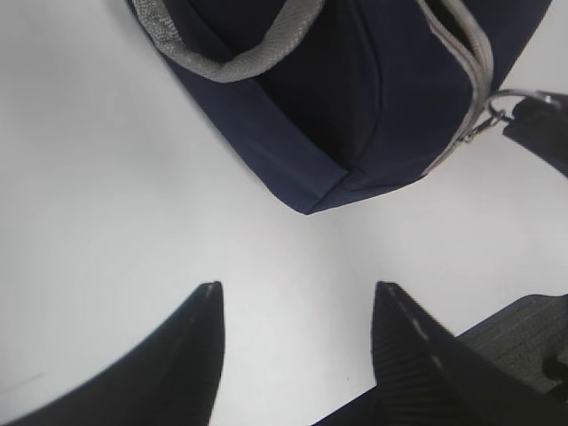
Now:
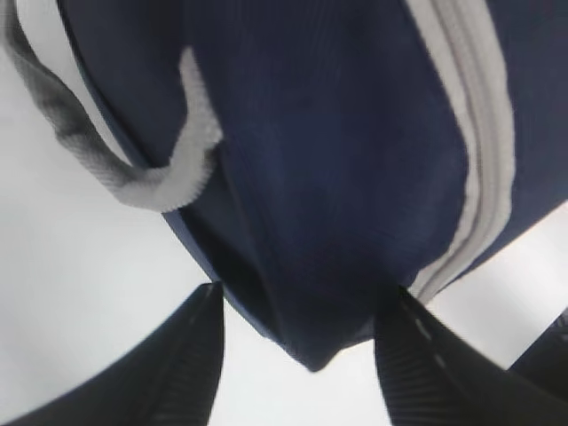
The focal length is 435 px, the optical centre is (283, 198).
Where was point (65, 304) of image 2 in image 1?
[32, 194]
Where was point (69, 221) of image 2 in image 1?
[65, 124]
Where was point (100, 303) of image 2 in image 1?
[65, 205]
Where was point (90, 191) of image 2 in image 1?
[93, 106]
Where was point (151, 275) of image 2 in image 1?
[119, 196]
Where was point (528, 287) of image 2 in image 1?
hidden
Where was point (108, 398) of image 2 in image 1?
on the gripper
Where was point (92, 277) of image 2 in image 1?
[67, 179]
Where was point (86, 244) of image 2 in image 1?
[72, 149]
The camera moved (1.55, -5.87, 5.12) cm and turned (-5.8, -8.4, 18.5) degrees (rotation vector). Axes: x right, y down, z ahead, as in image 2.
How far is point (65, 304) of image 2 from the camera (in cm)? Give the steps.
Same point in image 1: (32, 194)
Lens distortion: small
Without the rotation = (32, 194) rotated by (5.8, 8.4, -18.5) degrees = (114, 217)
Shift in y = 217 - 304 = -87 px
Pixels from centre = 217 - 198 = 19 px
Depth = (focal length * move down - pixels from centre * move ahead) / shift = (435 * (-5.87) - 19 * 5.12) / (-87) = (-2553.45 - 97.28) / (-87) = -2650.73 / (-87) = 30.5 cm
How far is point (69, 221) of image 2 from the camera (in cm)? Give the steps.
Same point in image 1: (65, 124)
Lens distortion: small
Without the rotation = (65, 124) rotated by (5.8, 8.4, -18.5) degrees = (118, 145)
Shift in y = 145 - 221 = -76 px
Pixels from centre = 145 - 198 = -53 px
Depth = (focal length * move down - pixels from centre * move ahead) / shift = (435 * (-5.87) - (-53) * 5.12) / (-76) = (-2553.45 - (-271.36)) / (-76) = -2282.09 / (-76) = 30.0 cm
